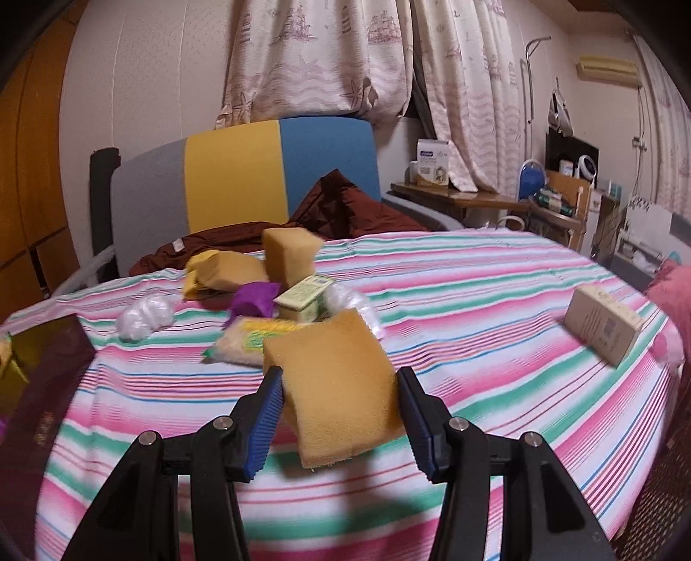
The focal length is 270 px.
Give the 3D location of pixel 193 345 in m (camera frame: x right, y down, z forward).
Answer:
(-0.143, 0.043, 0.229)

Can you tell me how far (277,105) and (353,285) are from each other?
3.185 ft

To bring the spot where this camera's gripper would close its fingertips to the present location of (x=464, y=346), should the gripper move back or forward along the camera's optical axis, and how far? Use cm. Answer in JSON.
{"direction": "forward", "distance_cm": 9.0}

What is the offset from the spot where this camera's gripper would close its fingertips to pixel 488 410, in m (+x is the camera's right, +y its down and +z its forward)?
(0.104, 0.040, 0.025)

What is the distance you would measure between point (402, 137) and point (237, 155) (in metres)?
0.859

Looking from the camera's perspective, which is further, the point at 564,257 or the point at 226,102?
the point at 226,102

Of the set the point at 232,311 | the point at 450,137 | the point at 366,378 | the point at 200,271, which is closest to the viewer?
the point at 366,378

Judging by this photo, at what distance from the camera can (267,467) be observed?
0.422 feet

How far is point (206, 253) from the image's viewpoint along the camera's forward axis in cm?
31.2

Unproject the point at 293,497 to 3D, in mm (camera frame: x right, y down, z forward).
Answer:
(-25, 105, 112)

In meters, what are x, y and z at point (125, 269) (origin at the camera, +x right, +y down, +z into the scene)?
(-0.870, -0.130, 0.814)

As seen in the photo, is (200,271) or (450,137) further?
(450,137)

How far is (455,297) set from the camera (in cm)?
29.5

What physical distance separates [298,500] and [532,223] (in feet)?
6.038

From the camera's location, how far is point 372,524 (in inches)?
3.83

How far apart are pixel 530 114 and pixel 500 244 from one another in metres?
1.761

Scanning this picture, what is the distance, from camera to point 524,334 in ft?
0.737

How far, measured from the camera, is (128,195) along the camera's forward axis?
0.742 meters

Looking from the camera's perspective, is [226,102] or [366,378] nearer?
[366,378]

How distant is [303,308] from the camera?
0.240 m

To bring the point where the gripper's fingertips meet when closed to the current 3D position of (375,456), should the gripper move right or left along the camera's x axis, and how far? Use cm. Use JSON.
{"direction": "right", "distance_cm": 2.0}

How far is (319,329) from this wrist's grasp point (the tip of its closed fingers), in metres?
0.025

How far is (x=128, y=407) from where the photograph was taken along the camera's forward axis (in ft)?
0.489

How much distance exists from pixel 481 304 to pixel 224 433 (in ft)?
0.967

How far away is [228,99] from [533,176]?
6.321 feet

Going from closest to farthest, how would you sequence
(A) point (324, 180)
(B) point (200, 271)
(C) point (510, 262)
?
(B) point (200, 271), (C) point (510, 262), (A) point (324, 180)

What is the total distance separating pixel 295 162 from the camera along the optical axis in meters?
0.871
